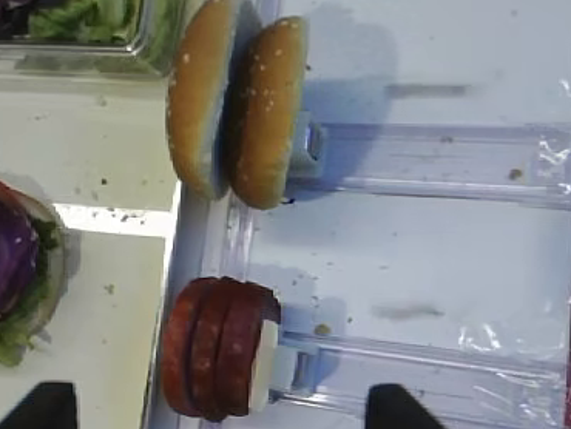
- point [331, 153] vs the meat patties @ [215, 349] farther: point [331, 153]
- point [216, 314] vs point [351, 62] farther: point [351, 62]
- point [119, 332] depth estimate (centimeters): 40.2
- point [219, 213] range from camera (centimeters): 40.3
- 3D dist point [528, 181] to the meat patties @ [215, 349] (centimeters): 16.7
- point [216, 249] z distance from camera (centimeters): 39.9
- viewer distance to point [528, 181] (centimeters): 36.7
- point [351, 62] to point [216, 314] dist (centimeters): 15.7
